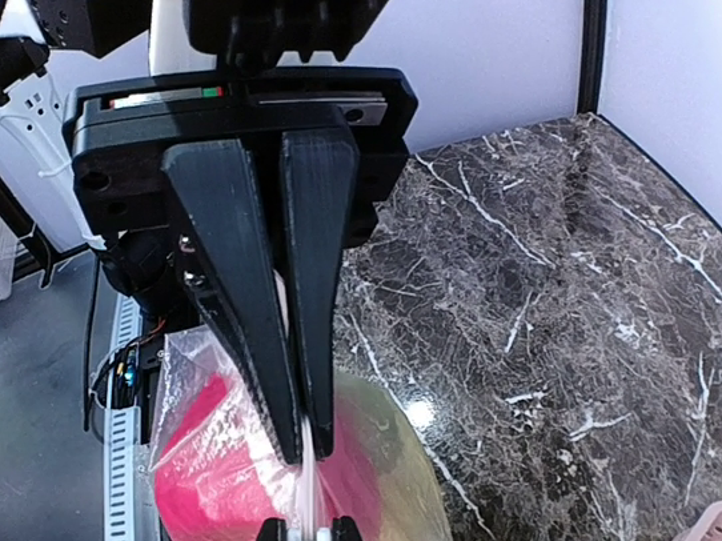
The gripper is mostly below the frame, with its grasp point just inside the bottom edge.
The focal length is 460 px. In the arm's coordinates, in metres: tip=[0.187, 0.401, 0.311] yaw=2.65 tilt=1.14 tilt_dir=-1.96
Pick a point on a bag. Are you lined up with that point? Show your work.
Bag: at (220, 477)
Where the gripper would land if it went straight down: (308, 536)
Error right in the image ≈ -0.029 m
Error up in the image ≈ 0.021 m
Image right, in the arm's axes = (cos(yaw), sin(yaw)) = (cos(2.65), sin(2.65)) = (-0.882, 0.472)
Image up, in the arm's axes = (-sin(yaw), cos(yaw)) = (-0.472, -0.882)
Move = error right × image right + error up × image up = -0.029 × (-0.882, 0.472) + 0.021 × (-0.472, -0.882) = (0.016, -0.032) m
New position = tip + move = (0.187, 0.401) + (0.016, -0.032) = (0.203, 0.369) m
Length of the move = √(0.016² + (-0.032)²) = 0.036 m
Lined up (within 0.02 m)? 0.036 ≥ 0.02, so no
